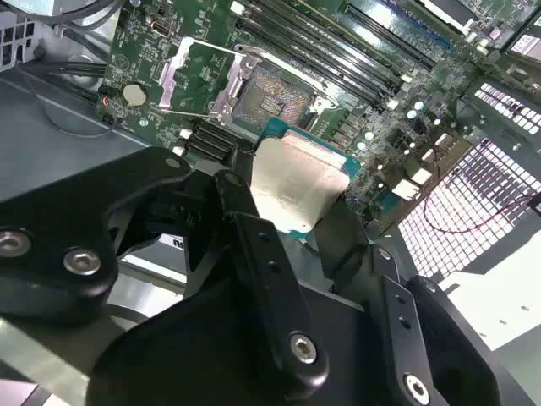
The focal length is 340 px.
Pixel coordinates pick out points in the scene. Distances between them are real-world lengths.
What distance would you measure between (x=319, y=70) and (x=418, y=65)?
8.2cm

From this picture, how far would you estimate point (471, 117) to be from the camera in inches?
11.67

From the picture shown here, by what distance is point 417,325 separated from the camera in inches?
3.38

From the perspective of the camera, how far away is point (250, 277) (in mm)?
73

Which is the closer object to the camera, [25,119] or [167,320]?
[167,320]

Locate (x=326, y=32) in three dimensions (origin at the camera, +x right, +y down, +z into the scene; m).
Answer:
(0.046, -0.136, 0.268)

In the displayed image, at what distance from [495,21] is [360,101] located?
0.384 ft

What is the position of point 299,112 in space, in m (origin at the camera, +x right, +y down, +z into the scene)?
(0.028, -0.080, 0.305)

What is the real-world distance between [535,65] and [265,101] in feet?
0.660

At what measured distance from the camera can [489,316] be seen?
511 millimetres

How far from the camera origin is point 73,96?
1.045 feet

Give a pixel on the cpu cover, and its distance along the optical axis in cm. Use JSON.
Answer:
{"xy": [193, 75], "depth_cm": 29.2}

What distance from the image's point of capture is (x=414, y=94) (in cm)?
29.7

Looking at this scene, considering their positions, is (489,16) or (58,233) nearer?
(58,233)

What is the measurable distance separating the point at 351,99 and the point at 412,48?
0.203 ft

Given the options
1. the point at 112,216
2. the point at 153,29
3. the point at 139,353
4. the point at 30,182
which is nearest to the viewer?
the point at 139,353

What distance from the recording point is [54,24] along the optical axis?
0.280 meters

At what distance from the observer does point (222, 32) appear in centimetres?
27.2
